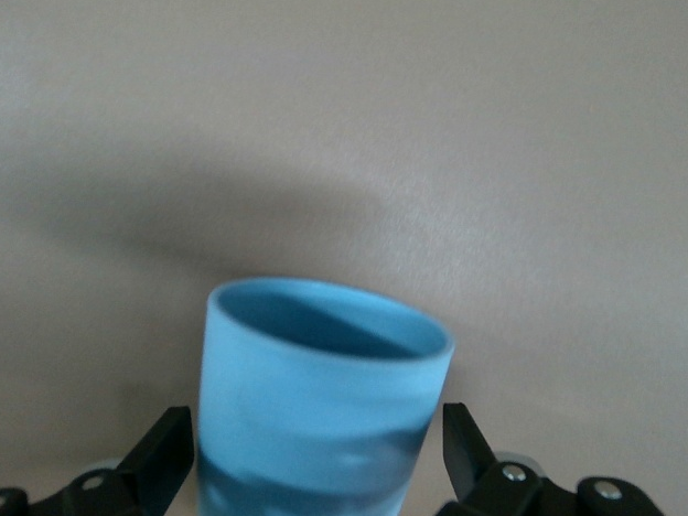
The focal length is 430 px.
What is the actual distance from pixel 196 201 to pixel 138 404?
3.33 inches

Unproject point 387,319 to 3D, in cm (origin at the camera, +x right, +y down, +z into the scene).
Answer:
(1.7, 2.4, 16.7)

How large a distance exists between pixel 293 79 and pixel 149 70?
5.3 cm

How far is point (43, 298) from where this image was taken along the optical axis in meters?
0.16

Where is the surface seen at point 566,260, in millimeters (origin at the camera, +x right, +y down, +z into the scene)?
(91, 1, 173)

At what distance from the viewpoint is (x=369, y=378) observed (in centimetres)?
10.9

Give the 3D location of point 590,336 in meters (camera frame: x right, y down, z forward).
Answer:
(0.103, 0.033, 0.176)

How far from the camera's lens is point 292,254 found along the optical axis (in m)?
0.17

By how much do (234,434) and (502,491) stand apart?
0.07 meters

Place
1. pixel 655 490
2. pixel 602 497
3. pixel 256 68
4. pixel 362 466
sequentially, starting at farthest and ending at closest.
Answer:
1. pixel 655 490
2. pixel 256 68
3. pixel 362 466
4. pixel 602 497

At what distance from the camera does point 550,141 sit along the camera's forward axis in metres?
0.17

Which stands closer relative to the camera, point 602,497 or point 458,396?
point 602,497

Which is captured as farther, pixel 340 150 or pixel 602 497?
pixel 340 150

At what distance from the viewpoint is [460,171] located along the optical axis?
0.548 feet

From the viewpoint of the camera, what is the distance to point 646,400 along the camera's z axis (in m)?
0.18

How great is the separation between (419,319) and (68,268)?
137 millimetres

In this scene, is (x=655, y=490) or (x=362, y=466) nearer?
(x=362, y=466)

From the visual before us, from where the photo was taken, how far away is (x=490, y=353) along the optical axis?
17.5cm

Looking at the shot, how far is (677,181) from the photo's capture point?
172 mm

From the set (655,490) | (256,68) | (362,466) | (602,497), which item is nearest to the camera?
(602,497)

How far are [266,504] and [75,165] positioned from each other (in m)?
0.14

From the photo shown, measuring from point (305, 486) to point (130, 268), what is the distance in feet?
0.34

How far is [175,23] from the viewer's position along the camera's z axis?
15.6 centimetres
